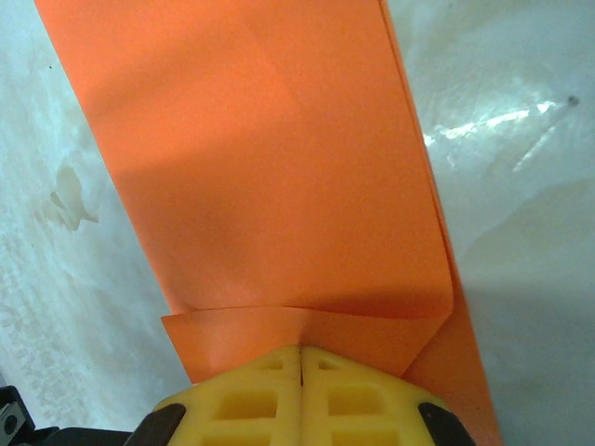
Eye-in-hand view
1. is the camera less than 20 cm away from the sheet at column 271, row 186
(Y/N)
Y
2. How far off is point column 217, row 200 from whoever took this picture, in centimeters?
~9.4 cm
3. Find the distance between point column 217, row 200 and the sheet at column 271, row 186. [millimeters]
~20 mm
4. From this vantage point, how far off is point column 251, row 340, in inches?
~4.1 in
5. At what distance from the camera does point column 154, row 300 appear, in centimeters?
~13.7 cm
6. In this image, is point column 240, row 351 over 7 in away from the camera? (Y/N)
N
